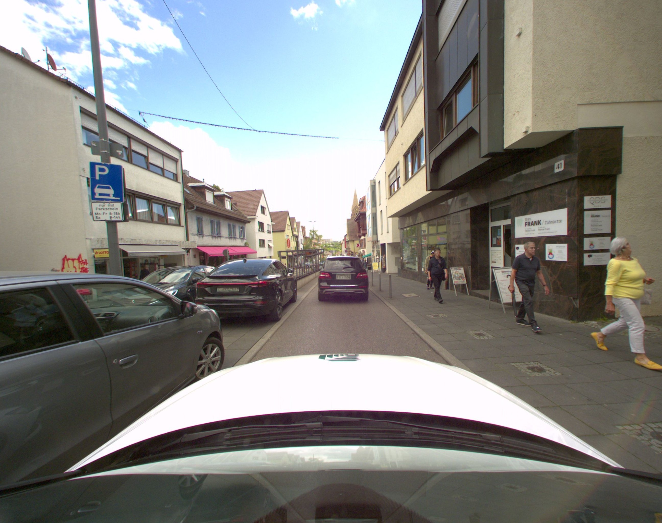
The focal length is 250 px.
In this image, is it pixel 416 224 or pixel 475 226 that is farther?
pixel 416 224

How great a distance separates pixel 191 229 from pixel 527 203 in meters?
22.6

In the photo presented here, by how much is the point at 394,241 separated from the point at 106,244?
18705mm

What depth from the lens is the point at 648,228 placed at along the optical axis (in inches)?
192

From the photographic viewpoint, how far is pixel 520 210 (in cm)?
623

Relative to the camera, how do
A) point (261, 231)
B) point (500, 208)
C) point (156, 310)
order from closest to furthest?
point (156, 310), point (500, 208), point (261, 231)

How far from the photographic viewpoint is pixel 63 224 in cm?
1226

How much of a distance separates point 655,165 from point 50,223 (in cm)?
2159

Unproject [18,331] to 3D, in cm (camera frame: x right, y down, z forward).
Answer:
(-196, 43, 153)

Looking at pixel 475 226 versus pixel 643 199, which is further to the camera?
pixel 475 226

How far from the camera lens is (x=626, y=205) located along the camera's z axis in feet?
15.9

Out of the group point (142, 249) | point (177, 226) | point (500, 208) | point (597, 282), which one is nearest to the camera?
point (597, 282)

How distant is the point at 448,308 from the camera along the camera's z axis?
7016mm

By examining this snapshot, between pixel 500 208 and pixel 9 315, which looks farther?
pixel 500 208

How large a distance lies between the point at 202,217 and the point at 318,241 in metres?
22.7

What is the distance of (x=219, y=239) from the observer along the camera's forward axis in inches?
1011

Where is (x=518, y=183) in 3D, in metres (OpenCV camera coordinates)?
(4.56, -1.87, 6.19)

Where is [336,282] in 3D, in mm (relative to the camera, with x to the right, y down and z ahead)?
(23, 784, 8775)

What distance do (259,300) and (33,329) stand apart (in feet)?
13.7

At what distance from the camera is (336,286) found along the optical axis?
863cm

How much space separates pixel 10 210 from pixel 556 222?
22.0 metres

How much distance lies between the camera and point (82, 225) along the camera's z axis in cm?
1225

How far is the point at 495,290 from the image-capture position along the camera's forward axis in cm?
658
